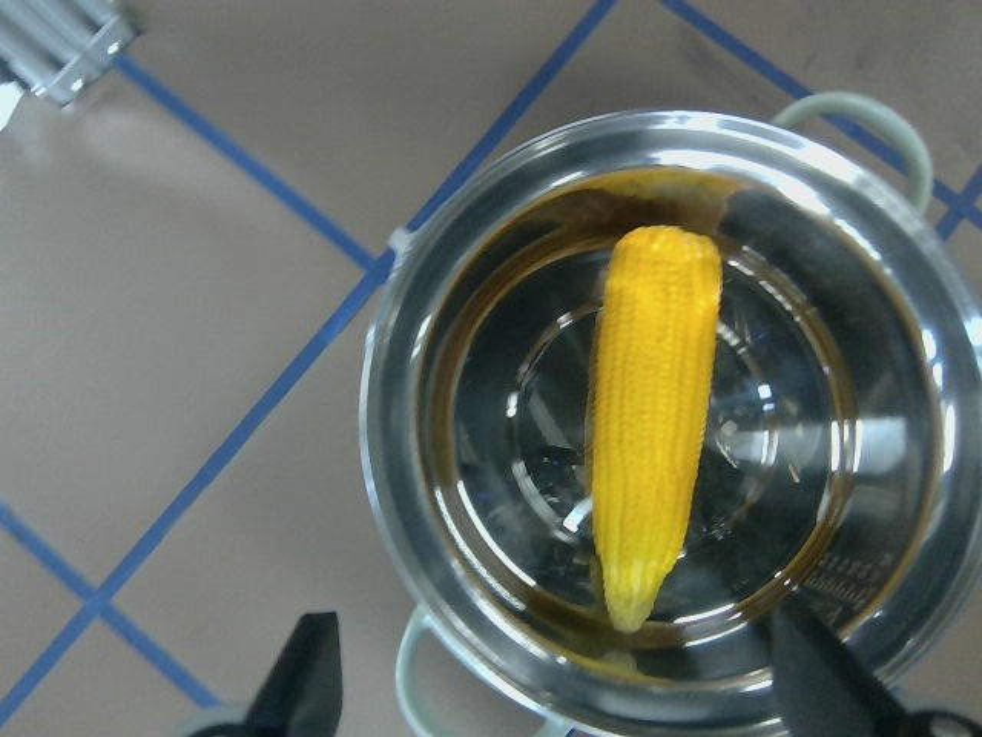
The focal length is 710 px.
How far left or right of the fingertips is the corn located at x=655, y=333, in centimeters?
5.4 centimeters to the right
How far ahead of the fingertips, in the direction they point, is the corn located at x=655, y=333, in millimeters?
140 millimeters
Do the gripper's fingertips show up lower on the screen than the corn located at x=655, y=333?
yes
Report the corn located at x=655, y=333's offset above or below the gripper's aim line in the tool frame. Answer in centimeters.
5.8 centimeters up
